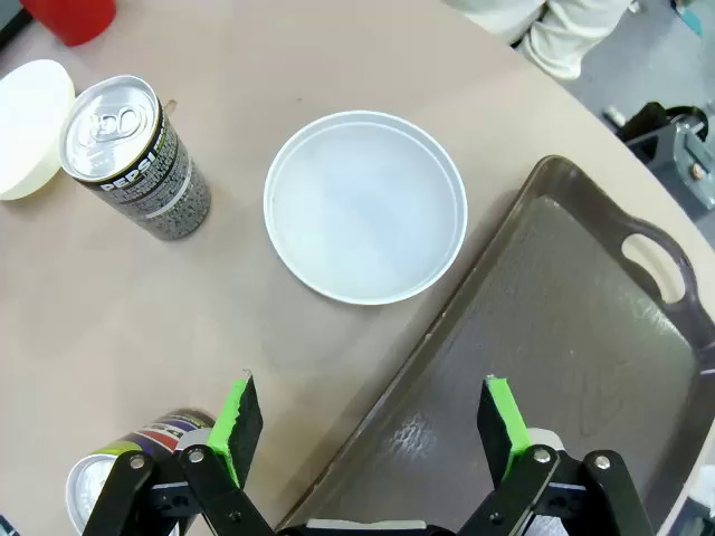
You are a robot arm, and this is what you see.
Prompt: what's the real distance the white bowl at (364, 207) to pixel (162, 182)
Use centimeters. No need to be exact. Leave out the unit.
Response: 13

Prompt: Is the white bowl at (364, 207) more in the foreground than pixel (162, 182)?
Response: No

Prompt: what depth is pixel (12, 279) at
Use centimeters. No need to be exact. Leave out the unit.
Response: 22

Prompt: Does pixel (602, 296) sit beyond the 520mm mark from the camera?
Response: No

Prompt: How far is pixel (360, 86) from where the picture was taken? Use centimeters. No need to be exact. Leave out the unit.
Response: 28

